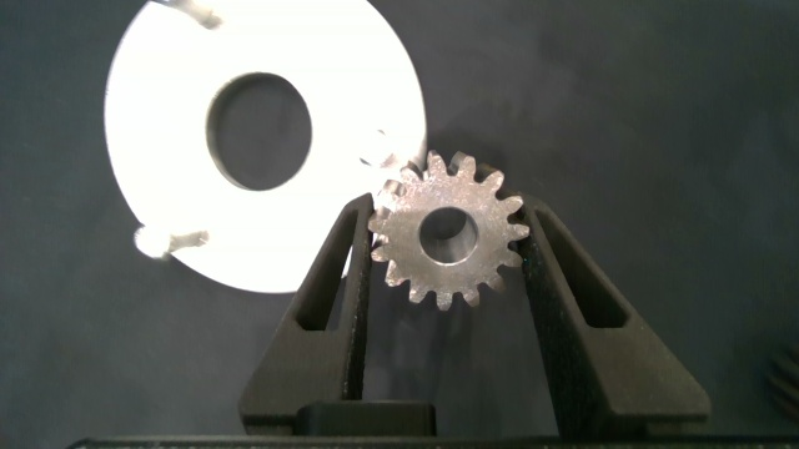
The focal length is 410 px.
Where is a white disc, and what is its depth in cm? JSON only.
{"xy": [322, 43], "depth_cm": 16.5}
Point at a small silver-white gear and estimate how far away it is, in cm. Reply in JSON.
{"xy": [447, 262], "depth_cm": 10.8}
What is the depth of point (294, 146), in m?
0.178
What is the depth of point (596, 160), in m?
0.167
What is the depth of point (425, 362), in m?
0.187
